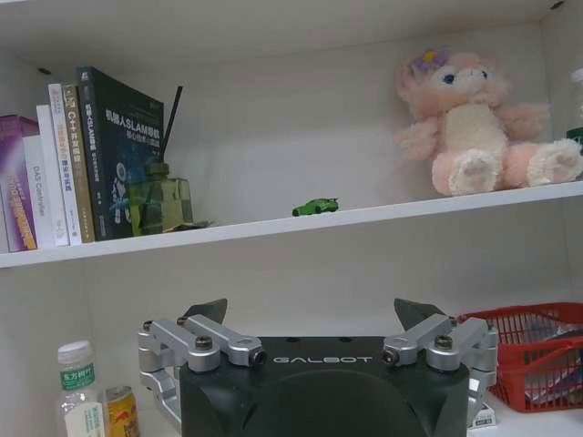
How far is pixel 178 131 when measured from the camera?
0.710m

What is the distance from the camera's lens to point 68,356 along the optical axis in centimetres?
49.3

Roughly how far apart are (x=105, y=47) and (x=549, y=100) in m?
0.828

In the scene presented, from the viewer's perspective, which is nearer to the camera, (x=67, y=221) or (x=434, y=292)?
(x=67, y=221)

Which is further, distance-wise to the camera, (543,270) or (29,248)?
(543,270)

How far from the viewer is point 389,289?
711 mm

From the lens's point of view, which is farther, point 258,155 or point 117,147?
point 258,155

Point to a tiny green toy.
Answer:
[315,207]

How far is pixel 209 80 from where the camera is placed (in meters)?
0.705

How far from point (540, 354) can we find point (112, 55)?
85.2 centimetres

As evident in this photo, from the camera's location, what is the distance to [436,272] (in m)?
0.710

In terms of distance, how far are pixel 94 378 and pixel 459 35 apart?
34.58 inches

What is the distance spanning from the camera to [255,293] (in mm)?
713

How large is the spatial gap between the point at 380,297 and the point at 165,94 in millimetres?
587

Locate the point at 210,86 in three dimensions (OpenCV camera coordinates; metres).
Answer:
(-0.162, -0.271, 0.706)

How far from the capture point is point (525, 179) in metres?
0.518

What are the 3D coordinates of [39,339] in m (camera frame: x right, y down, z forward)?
(-0.406, 0.185, 0.571)

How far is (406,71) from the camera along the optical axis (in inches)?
25.68
